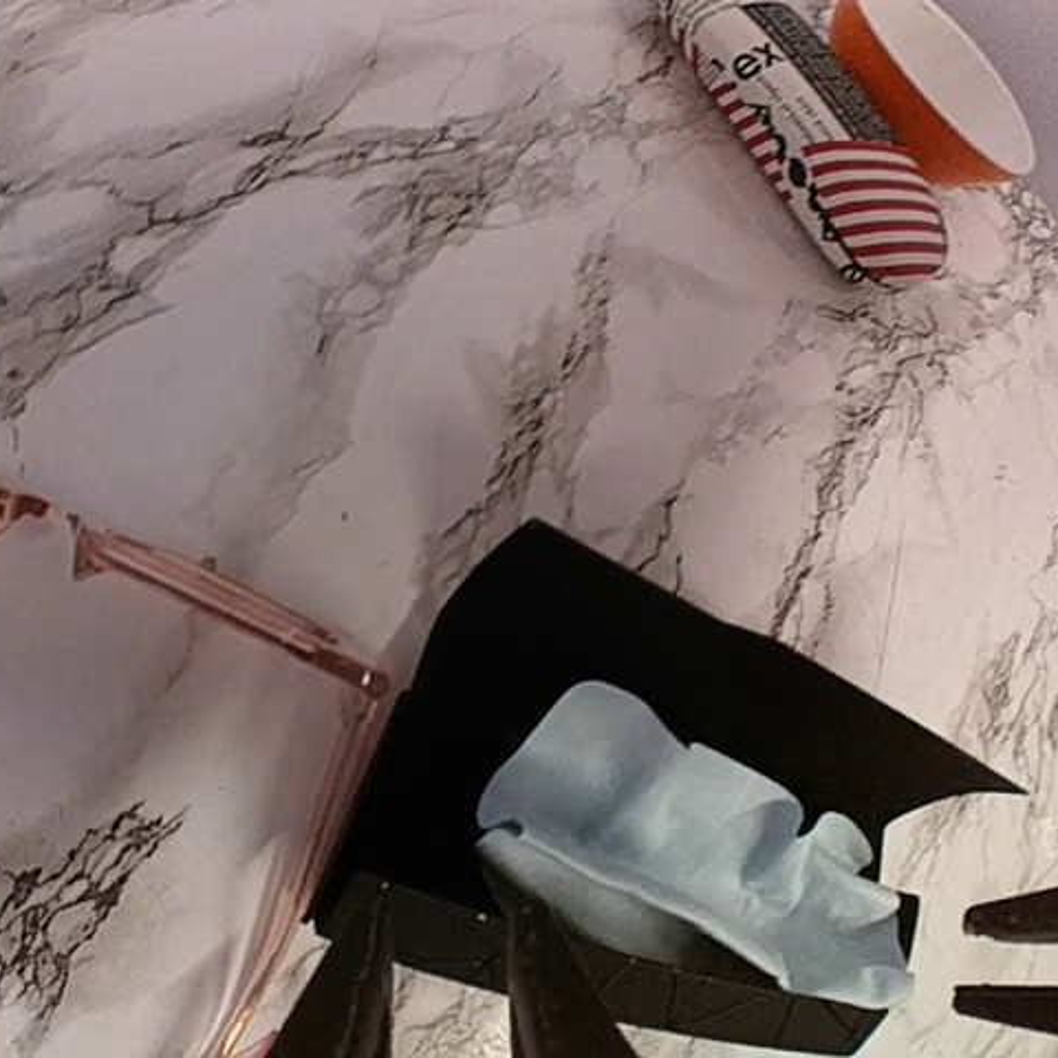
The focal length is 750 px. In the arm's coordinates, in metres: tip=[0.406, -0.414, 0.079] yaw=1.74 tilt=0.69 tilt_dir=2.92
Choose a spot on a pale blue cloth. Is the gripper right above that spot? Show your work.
Pale blue cloth: at (642, 832)
Going straight down, the gripper lands at: (381, 864)
Offset right in the image ≈ 0.066 m
Offset up in the image ≈ -0.001 m
Image right, in the arm's axes = (cos(yaw), sin(yaw)) = (cos(1.74), sin(1.74)) = (-0.168, 0.986)
Image up, in the arm's axes = (-sin(yaw), cos(yaw)) = (-0.986, -0.168)
Move = offset right · image right + offset up · image up = 0.066 · (-0.168, 0.986) + (-0.001) · (-0.986, -0.168) = (-0.010, 0.065) m
Target = tip + move = (0.406, -0.414) + (-0.010, 0.065) = (0.396, -0.349) m
Length of the move = √((-0.010)² + 0.065²) = 0.066 m
Lined up (within 0.02 m)? 0.066 ≥ 0.02, so no
